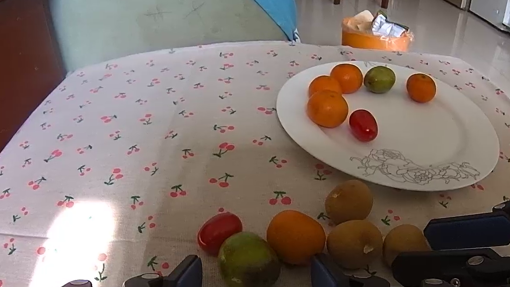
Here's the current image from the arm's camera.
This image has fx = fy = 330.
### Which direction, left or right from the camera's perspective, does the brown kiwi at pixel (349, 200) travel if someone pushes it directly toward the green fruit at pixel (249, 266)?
left

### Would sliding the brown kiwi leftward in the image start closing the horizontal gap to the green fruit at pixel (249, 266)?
yes

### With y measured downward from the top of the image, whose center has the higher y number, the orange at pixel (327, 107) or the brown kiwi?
the brown kiwi

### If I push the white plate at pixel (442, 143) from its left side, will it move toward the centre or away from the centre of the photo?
away from the centre

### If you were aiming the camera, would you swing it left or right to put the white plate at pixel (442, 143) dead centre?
right

